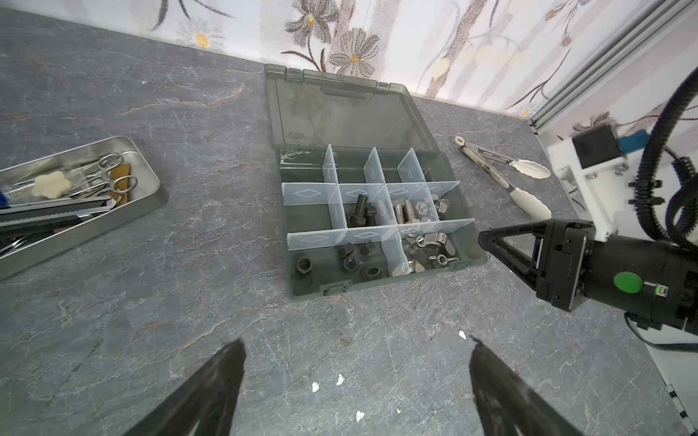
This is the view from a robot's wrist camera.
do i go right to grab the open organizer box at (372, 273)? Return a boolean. true
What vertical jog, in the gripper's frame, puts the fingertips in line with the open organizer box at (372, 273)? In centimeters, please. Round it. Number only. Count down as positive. 13
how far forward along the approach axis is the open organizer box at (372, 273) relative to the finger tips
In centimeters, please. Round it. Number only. 20
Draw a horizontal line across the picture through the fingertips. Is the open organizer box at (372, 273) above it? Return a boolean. true
